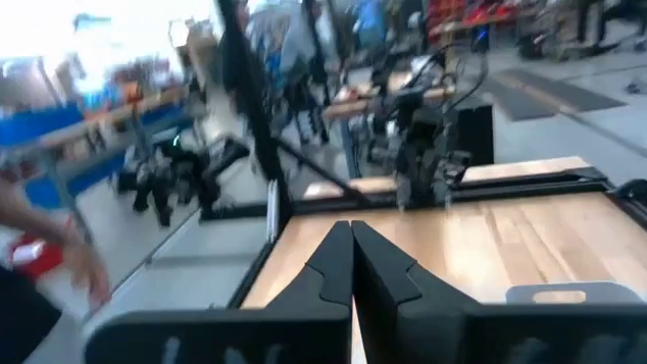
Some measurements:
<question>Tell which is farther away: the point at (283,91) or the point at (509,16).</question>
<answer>the point at (509,16)</answer>
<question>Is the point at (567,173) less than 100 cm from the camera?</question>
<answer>yes</answer>
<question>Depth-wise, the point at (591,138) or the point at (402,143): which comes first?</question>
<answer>the point at (402,143)</answer>
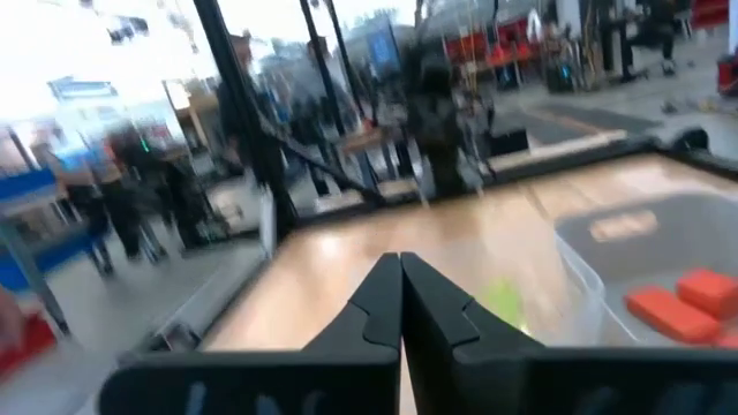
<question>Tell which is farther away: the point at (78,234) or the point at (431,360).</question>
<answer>the point at (78,234)</answer>
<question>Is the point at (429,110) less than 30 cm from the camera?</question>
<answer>no</answer>
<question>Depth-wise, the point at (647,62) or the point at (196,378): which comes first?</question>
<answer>the point at (196,378)</answer>
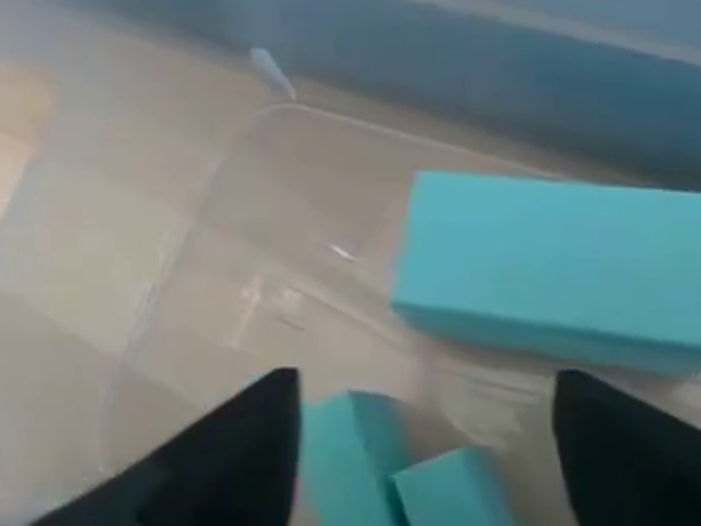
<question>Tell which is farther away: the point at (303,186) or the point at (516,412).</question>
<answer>the point at (303,186)</answer>
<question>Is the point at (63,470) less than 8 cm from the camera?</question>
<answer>no</answer>
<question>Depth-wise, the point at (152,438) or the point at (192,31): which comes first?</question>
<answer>the point at (152,438)</answer>
